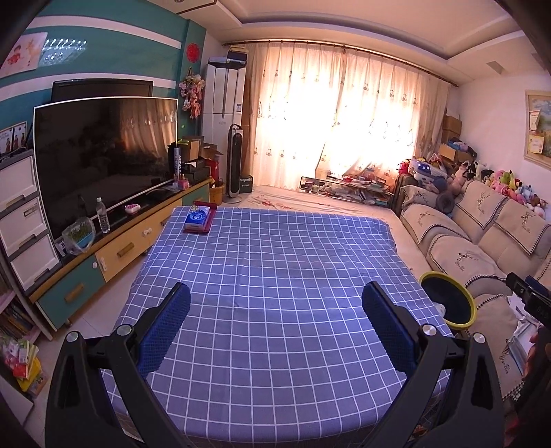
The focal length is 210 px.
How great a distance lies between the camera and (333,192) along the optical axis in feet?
8.824

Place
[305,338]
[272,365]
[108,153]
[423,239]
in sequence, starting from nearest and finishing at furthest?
[272,365] < [305,338] < [108,153] < [423,239]

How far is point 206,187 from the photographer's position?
2.213 metres

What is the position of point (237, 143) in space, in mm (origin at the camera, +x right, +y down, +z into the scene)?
(-439, -1006, 2408)

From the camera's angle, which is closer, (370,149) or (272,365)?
(272,365)

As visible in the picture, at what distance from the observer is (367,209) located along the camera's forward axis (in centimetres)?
236.4

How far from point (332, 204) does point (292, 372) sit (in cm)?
230.4

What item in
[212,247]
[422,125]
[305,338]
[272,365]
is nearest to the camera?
[272,365]

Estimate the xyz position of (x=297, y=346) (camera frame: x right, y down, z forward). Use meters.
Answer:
(0.034, 0.176, 0.275)

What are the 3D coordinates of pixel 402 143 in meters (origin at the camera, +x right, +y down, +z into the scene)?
(1.830, -1.190, 2.439)

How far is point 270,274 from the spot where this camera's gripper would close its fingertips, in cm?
29.3

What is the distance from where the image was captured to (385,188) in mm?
2580

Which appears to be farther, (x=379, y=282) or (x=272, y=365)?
(x=379, y=282)

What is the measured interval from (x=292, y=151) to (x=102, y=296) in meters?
2.792

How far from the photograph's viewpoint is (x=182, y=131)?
2.208 metres

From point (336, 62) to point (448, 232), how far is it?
2.515 meters

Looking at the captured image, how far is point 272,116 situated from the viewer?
106.52 inches

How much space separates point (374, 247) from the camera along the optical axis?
1.780 feet

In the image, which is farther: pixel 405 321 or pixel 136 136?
pixel 136 136

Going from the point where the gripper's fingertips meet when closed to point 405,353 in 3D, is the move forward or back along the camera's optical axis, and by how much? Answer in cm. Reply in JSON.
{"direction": "back", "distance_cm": 7.2}

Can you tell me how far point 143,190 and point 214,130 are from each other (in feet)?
4.138

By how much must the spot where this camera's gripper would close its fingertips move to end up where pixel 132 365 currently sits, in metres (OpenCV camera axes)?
(-0.044, 0.009, -0.086)

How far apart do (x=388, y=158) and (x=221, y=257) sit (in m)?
2.956

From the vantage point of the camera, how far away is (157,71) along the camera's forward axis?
1.495 meters

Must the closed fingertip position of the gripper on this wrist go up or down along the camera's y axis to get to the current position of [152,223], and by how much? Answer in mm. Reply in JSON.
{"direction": "up", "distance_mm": 65}

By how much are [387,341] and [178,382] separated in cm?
26.1

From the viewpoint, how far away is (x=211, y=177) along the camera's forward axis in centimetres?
234.1
